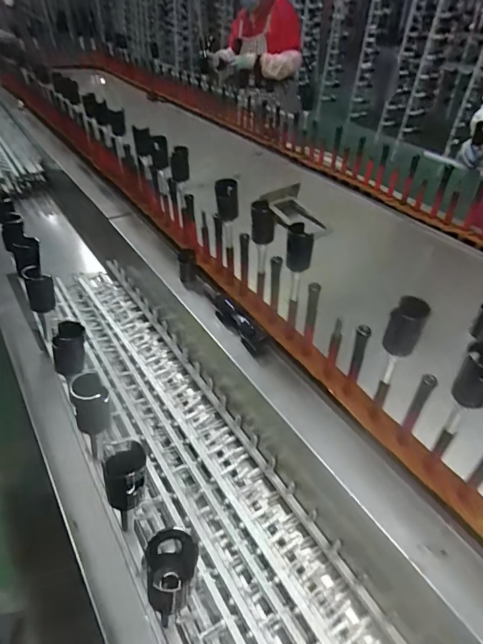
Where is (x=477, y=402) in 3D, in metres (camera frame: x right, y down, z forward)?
(0.258, 0.088, 0.443)

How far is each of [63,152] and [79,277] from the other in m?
0.594

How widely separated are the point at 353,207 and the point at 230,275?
57.8 cm

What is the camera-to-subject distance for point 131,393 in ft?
2.898

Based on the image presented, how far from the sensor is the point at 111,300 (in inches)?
42.89

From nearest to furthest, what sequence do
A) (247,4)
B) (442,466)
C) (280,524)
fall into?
(442,466) → (280,524) → (247,4)

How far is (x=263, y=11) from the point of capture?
2.235 m

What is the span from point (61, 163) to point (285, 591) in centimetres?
139.2

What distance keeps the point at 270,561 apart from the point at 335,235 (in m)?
0.985

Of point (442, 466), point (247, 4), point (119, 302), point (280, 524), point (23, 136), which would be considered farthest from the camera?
point (247, 4)

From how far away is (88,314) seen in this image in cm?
105.6

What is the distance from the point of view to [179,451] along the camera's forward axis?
768 mm

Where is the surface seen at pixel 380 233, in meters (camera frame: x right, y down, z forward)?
(0.442, -0.282, 1.286)

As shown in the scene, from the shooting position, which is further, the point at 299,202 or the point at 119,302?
the point at 299,202

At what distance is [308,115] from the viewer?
4.820 feet

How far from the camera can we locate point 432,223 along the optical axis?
3.647ft

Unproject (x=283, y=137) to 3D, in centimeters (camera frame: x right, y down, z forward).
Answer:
(16.4, -71.6, 157.3)

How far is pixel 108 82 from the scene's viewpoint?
2.119 metres

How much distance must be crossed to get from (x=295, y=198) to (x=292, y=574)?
100.4cm

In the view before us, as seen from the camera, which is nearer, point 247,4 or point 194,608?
point 194,608

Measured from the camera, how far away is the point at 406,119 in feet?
7.984

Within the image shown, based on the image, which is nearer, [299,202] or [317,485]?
[317,485]

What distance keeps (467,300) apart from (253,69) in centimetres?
182.3
